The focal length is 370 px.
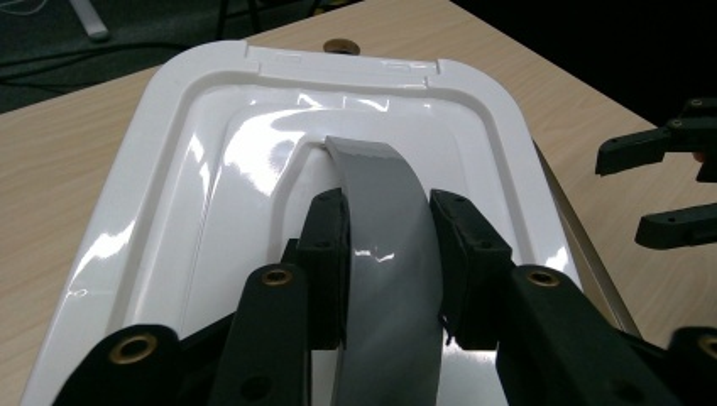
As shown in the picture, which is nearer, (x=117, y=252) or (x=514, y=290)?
(x=514, y=290)

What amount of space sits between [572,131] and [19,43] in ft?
6.121

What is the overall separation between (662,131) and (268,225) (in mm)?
249

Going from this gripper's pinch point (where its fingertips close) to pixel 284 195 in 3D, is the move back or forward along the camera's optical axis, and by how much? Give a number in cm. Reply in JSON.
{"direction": "forward", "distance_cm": 2.6}

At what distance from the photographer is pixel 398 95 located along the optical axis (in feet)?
0.575

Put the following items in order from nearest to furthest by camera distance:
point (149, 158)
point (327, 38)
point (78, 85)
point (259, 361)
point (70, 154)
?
point (259, 361)
point (149, 158)
point (70, 154)
point (327, 38)
point (78, 85)

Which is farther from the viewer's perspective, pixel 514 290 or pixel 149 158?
pixel 149 158

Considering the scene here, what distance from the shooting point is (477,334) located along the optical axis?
0.079 metres

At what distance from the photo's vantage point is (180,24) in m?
1.567

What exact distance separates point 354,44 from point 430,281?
18.98 inches

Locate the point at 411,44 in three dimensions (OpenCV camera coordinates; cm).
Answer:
(7.5, -22.5, 52.0)

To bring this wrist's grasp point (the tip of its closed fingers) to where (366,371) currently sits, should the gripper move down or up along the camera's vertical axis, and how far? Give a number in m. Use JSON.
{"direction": "down", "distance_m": 0.027}

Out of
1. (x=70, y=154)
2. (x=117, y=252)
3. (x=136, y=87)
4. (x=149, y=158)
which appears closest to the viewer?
(x=117, y=252)

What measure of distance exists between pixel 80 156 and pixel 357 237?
0.371 metres

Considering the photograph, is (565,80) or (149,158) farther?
(565,80)

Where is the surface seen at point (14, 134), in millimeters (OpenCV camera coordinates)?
(-328, -66, 348)

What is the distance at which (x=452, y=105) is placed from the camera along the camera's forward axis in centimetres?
17.7

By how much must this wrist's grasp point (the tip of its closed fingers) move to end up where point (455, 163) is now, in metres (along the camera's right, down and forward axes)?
(0.033, -0.025, 0.047)

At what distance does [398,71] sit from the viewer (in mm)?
178

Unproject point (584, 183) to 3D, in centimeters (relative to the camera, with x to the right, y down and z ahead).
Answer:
(24.5, -2.2, 39.6)

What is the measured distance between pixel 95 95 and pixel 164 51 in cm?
125.9

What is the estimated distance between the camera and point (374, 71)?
0.177 metres

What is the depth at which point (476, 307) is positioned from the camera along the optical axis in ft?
0.252

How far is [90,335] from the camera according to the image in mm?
88

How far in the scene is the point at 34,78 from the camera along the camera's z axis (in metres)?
1.276

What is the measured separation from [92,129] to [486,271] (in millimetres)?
420

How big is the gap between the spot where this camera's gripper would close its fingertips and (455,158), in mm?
64
